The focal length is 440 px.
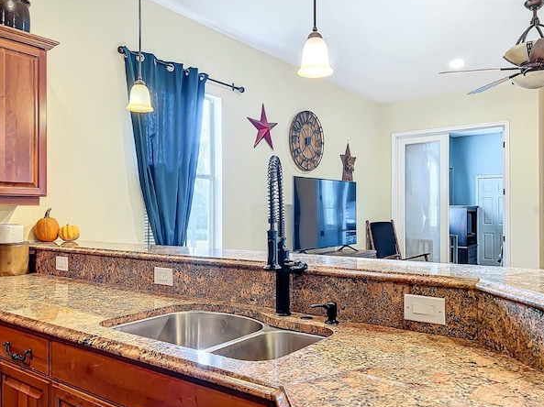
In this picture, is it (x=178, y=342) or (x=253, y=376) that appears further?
(x=178, y=342)

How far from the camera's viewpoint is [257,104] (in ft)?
13.7

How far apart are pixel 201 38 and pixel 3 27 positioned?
5.59 feet

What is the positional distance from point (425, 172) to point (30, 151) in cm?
507

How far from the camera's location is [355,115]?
5.79m

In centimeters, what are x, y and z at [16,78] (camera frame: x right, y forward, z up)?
(-131, 227, 64)

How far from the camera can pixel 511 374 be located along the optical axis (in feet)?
3.19

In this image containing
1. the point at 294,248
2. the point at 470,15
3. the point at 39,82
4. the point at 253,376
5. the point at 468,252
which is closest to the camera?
the point at 253,376

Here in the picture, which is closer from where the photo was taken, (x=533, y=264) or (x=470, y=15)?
(x=470, y=15)

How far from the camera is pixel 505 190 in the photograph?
209 inches

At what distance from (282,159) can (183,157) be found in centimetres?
139

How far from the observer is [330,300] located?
4.82ft

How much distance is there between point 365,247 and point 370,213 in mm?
502

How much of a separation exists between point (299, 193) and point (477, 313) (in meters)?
3.21

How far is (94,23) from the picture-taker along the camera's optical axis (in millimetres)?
2864

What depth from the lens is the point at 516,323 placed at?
1.06 meters

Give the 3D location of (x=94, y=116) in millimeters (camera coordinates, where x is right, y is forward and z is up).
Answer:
(-1152, 2873, 564)

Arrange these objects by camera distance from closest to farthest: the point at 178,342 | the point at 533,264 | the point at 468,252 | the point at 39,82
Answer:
the point at 178,342 < the point at 39,82 < the point at 533,264 < the point at 468,252

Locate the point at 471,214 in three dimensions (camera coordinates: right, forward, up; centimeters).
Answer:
(347, 753, -18)

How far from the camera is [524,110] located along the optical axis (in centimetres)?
517

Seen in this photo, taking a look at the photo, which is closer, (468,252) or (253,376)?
(253,376)

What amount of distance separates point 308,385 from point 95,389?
0.74m

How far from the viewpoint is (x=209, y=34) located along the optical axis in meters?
3.71
